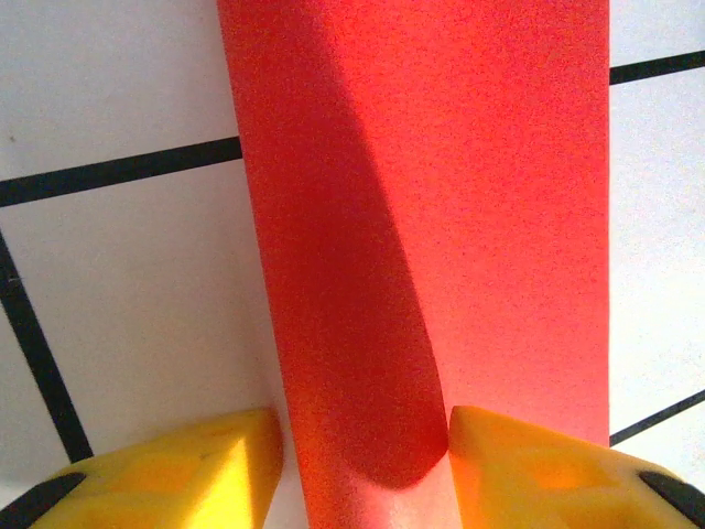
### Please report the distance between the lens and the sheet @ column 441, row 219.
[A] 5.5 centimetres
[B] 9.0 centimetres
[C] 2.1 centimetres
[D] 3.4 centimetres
B

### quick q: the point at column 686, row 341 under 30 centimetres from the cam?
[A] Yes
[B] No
A

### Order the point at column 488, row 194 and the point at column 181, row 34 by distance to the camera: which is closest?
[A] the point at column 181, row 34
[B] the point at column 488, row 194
A

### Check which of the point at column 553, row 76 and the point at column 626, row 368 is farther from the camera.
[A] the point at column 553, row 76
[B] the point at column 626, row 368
B

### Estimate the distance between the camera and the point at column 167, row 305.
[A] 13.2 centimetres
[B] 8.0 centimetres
B

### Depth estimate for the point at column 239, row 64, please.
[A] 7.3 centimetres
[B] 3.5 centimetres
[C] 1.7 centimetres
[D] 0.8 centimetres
A

